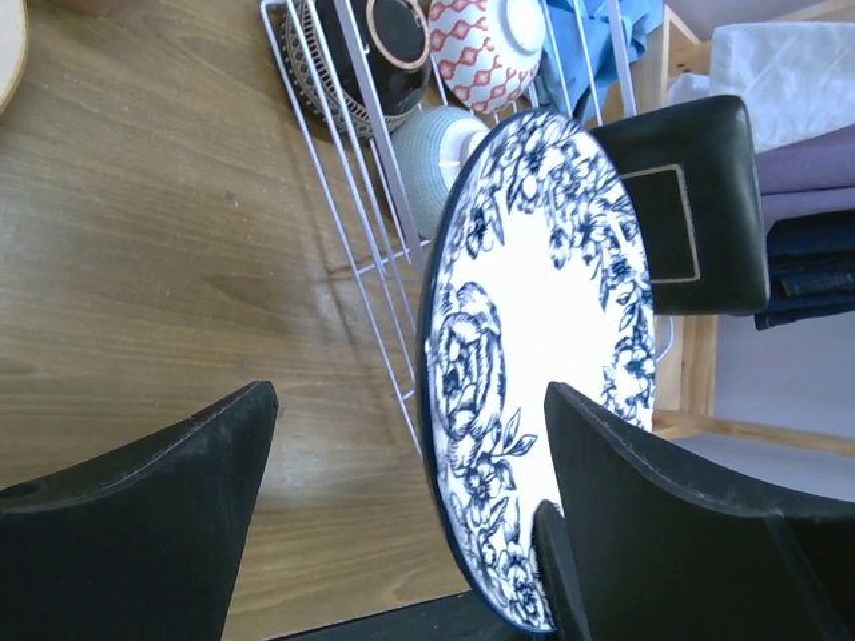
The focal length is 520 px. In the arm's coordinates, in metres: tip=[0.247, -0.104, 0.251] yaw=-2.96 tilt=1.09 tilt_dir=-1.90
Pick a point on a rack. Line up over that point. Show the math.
Rack: pixel (396, 321)
Spot straight below the gripper: (160, 359)
Offset right in the picture ≈ 0.184 m
Offset up in the picture ≈ 0.025 m
Picture right, in the arm's axes = (cos(yaw), sin(yaw)) = (cos(-2.96), sin(-2.96)) = (-0.984, -0.181)
Picture up, in the arm's axes = (-sin(yaw), cos(yaw)) = (0.181, -0.984)
Move = offset right · picture right + offset up · picture up = 0.184 · (-0.984, -0.181) + 0.025 · (0.181, -0.984) = (-0.177, -0.058) m
Target = tip + move = (0.247, -0.104) + (-0.177, -0.058) = (0.070, -0.162) m
Distance to move = √((-0.177)² + (-0.058)²) = 0.186 m
Lined up to begin with (within 0.02 m)? 0.186 ≥ 0.02, so no
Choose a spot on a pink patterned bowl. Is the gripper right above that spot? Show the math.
Pink patterned bowl: pixel (485, 40)
Spot straight below the gripper: (160, 359)
Offset right in the picture ≈ 0.221 m
Offset up in the picture ≈ 0.251 m
Picture right, in the arm's axes = (cos(yaw), sin(yaw)) = (cos(-2.96), sin(-2.96)) = (-0.984, -0.181)
Picture up, in the arm's axes = (-sin(yaw), cos(yaw)) = (0.181, -0.984)
Move = offset right · picture right + offset up · picture up = 0.221 · (-0.984, -0.181) + 0.251 · (0.181, -0.984) = (-0.172, -0.287) m
Target = tip + move = (0.247, -0.104) + (-0.172, -0.287) = (0.075, -0.391) m
Distance to move = √((-0.172)² + (-0.287)²) = 0.335 m
Lined up (within 0.02 m)? 0.335 ≥ 0.02, so no
